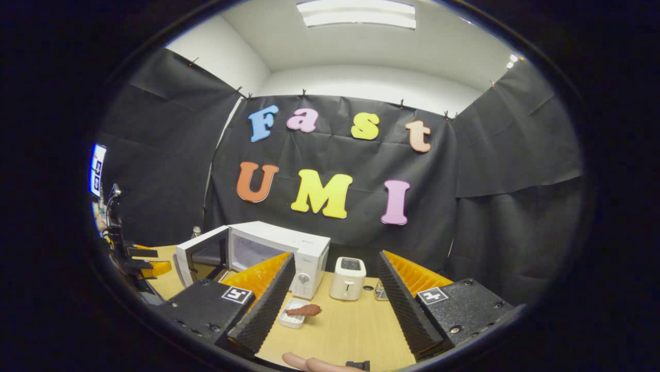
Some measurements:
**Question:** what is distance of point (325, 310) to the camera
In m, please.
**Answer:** Maybe 0.452 m.

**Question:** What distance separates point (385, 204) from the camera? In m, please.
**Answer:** Its depth is about 0.958 m.

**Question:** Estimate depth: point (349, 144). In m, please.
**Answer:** Looks like 1.052 m.

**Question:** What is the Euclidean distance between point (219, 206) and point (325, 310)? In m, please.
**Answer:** Estimated: 1.040 m.

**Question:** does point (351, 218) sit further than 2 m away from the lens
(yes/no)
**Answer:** no

